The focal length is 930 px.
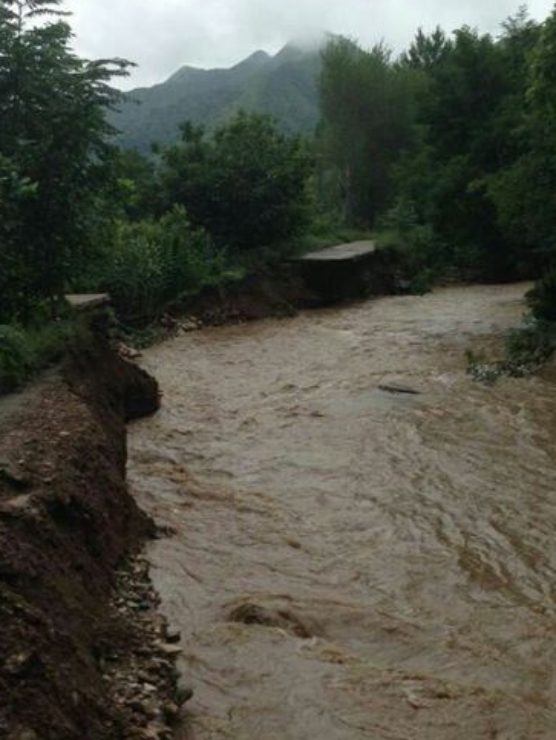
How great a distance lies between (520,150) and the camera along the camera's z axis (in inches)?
973

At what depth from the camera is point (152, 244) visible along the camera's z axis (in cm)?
2060

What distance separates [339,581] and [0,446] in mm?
2703

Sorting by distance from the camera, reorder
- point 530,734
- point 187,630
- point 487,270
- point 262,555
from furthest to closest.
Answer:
1. point 487,270
2. point 262,555
3. point 187,630
4. point 530,734

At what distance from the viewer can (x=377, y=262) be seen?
27231 mm

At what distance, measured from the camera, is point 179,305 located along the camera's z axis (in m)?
20.5

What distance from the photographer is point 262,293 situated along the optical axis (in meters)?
23.2

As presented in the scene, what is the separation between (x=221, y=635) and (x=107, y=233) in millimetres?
6384

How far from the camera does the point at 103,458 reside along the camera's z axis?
774 cm

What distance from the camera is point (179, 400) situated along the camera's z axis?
530 inches

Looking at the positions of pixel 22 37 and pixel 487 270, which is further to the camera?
pixel 487 270

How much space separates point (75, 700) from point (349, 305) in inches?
816

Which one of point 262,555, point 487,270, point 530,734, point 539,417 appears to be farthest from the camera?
point 487,270

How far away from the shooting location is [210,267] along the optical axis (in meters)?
22.0

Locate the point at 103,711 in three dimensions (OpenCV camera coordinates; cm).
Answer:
(-84, 165, 439)

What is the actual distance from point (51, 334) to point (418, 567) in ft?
15.7

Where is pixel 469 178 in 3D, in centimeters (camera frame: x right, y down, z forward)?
(499, -500, 2528)

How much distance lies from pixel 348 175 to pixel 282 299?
1831cm

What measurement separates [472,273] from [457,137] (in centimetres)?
433

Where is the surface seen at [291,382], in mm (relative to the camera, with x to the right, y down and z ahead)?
(209, 198, 14744)

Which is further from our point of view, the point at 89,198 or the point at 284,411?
the point at 284,411

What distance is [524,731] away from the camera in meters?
4.90
